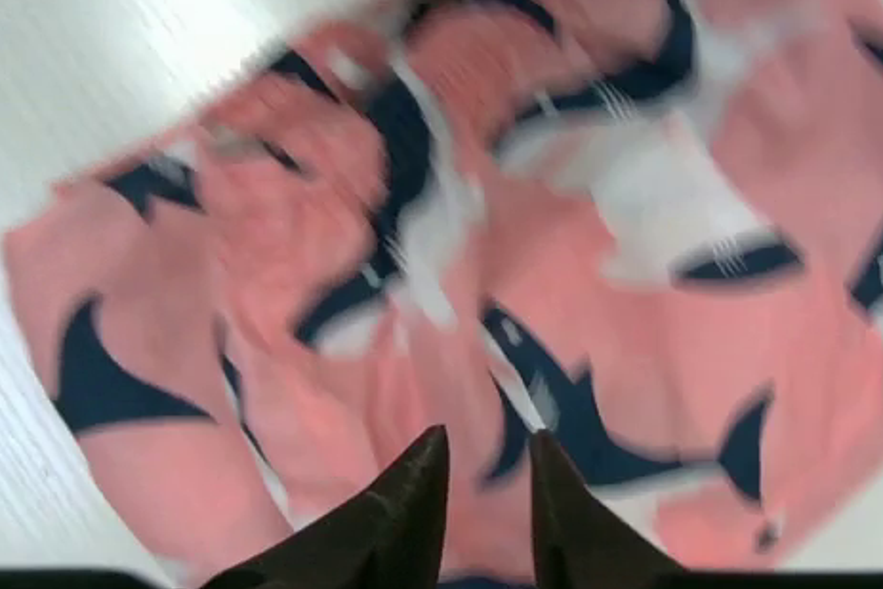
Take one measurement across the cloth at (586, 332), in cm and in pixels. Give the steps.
Real size ≈ 25.1 cm
Edges: (330, 24), (777, 562)
Size in the image = √((777 - 330)² + (562 - 24)²) = 699 px
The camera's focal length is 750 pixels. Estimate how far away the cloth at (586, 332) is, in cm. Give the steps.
Distance from the camera = focal length · real size / size in the image = 750 · 25.1 / 699 = 26.9 cm
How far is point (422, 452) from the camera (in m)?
0.132
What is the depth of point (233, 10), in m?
0.261
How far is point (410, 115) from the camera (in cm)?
25.2
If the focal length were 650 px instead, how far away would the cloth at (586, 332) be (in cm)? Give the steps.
Distance from the camera = focal length · real size / size in the image = 650 · 25.1 / 699 = 23.3 cm
